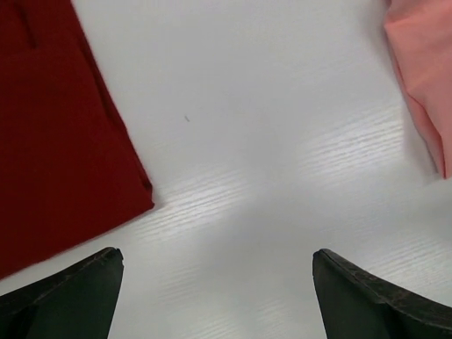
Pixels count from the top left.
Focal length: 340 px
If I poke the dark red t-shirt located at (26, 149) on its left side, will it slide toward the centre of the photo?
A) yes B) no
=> A)
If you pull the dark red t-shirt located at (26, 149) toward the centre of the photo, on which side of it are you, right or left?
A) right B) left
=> A)
